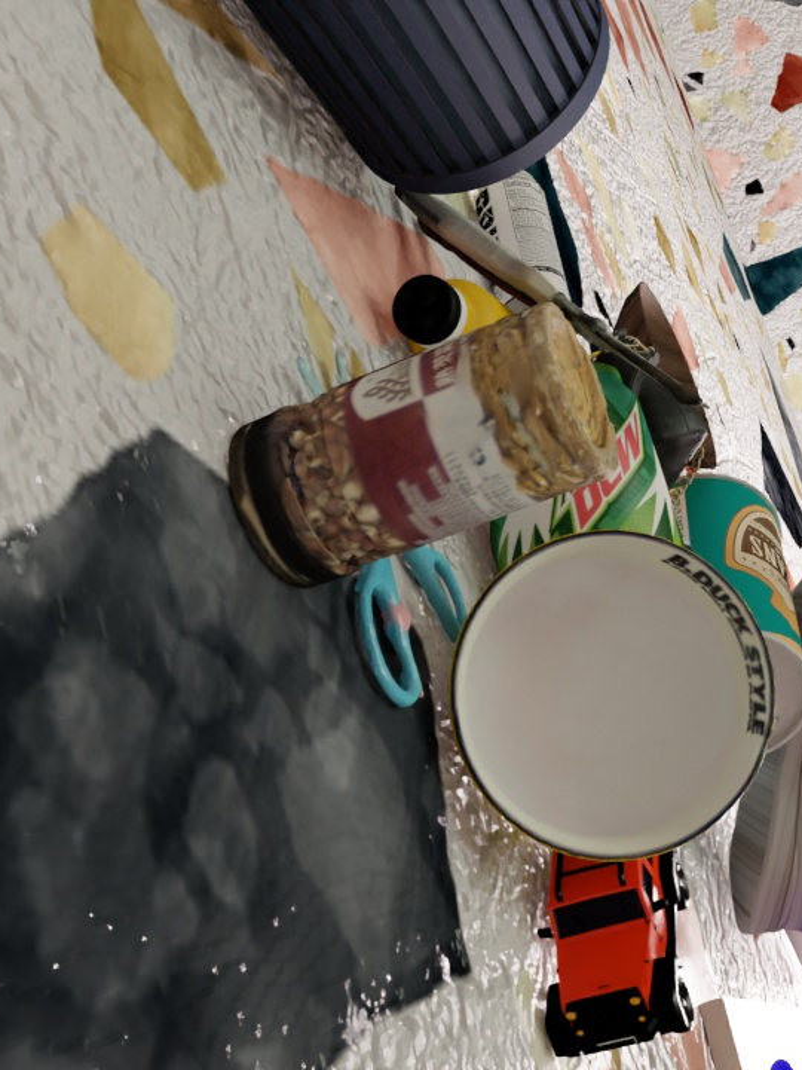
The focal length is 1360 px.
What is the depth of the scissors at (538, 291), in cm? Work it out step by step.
Opposite edges: (397, 189), (701, 408)
True span parallel to the image plane ≈ 17.2 cm
Apparent span = √((701 - 397)² + (408 - 189)²) = 375 px
Depth = focal length · true span / apparent span = 1360 · 17.2 / 375 = 62.4 cm
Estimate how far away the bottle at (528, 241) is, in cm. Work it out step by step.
Opposite edges: (527, 171), (556, 291)
True span parallel to the image plane ≈ 7.1 cm
Apparent span = √((556 - 527)² + (291 - 171)²) = 123 px
Depth = focal length · true span / apparent span = 1360 · 7.1 / 123 = 78.5 cm
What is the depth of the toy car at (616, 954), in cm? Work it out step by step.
Opposite edges: (615, 861), (615, 1049)
True span parallel to the image plane ≈ 7.1 cm
Apparent span = 1049 - 861 = 188 px
Depth = focal length · true span / apparent span = 1360 · 7.1 / 188 = 51.4 cm
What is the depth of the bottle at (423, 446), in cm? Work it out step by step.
Opposite edges: (238, 517), (597, 377)
True span parallel to the image plane ≈ 11.7 cm
Apparent span = √((597 - 238)² + (517 - 377)²) = 385 px
Depth = focal length · true span / apparent span = 1360 · 11.7 / 385 = 41.3 cm
